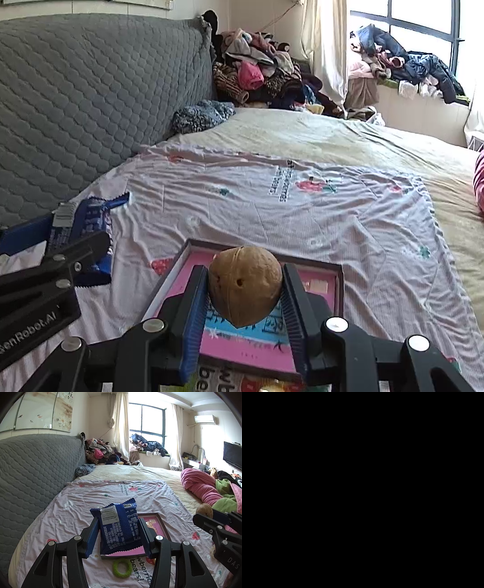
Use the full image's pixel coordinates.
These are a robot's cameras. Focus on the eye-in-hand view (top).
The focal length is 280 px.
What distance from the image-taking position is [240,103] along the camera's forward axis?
174.7 cm

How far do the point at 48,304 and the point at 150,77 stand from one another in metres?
1.225

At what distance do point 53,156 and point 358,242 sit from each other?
867mm

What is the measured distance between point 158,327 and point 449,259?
0.670 metres

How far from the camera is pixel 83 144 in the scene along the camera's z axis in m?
0.813

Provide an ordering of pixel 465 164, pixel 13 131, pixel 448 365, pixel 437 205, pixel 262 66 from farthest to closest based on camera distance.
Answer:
pixel 262 66
pixel 465 164
pixel 437 205
pixel 13 131
pixel 448 365

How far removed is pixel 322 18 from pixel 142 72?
1.833m

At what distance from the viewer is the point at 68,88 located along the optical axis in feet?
2.355

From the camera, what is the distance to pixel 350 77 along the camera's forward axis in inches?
88.77

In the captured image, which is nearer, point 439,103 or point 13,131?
point 13,131

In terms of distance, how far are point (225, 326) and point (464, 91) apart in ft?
10.740

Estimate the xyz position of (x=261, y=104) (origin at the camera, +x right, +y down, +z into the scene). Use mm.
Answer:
(132, -617, 1790)

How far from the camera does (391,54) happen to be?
2306mm

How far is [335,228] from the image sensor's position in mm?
601

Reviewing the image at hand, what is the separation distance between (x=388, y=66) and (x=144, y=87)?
7.790ft

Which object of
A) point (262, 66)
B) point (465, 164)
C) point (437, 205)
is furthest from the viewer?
point (262, 66)

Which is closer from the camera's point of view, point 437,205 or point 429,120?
point 437,205

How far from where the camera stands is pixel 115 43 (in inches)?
35.37

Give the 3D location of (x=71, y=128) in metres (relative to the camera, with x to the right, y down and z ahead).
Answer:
(-0.552, -0.221, 0.754)

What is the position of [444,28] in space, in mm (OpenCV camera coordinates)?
(2442, -2060, 2216)

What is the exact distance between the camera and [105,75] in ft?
2.855

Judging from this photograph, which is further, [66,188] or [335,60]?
[335,60]

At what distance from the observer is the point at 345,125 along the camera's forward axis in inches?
55.34
